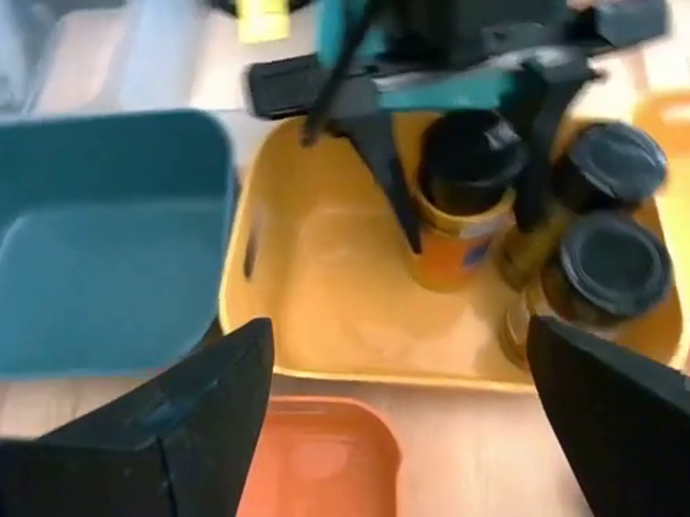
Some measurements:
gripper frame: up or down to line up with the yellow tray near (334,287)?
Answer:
It's down.
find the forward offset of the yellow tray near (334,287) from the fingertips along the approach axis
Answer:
Roughly 0.181 m.
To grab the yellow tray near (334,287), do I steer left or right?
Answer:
Left, as far as I can tell.
